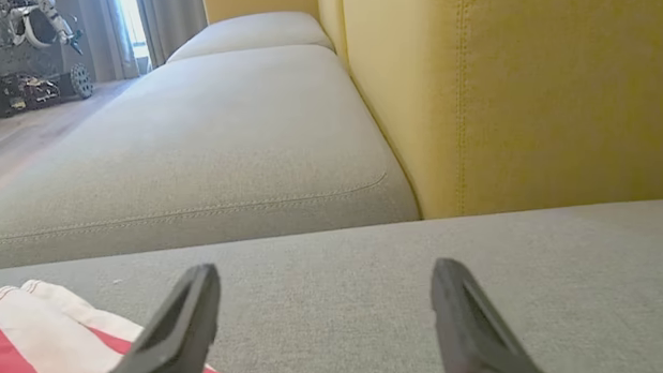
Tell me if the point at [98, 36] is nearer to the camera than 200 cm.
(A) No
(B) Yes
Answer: A
